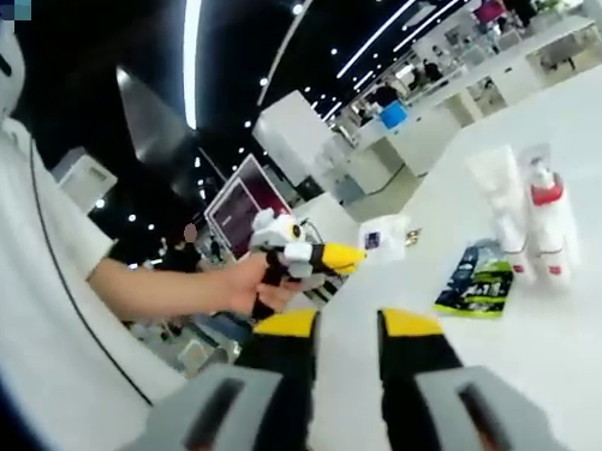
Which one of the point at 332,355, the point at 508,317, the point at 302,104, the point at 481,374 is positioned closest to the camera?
the point at 481,374

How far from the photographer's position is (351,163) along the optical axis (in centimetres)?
383.9

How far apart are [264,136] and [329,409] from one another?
505.7 cm

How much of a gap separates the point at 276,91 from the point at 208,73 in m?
2.09

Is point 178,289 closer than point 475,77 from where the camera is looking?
Yes

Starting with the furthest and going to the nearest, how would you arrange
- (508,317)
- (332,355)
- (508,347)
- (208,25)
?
(208,25) → (332,355) → (508,317) → (508,347)

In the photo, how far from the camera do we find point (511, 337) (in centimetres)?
19.0

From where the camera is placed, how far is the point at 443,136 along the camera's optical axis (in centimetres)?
228.7

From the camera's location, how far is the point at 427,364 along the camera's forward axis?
0.07 meters

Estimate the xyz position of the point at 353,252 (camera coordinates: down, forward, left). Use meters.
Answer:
(0.032, 0.287, -0.061)

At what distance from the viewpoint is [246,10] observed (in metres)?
2.03

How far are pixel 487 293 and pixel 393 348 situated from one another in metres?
0.29

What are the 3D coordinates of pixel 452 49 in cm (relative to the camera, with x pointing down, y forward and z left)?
(-368.0, 358.5, -303.0)

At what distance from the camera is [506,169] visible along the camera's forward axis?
0.591ft

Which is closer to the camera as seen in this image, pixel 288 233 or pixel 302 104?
pixel 288 233

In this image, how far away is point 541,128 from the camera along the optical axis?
38.1 centimetres

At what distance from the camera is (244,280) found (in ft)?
1.11

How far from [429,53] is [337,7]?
2504 millimetres

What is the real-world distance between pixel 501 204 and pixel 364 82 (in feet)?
18.25

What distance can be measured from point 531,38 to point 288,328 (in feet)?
10.66

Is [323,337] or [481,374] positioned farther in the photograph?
[323,337]

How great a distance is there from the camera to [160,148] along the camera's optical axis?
2.277ft

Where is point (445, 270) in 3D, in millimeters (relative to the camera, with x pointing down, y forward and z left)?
(85, 383, -246)
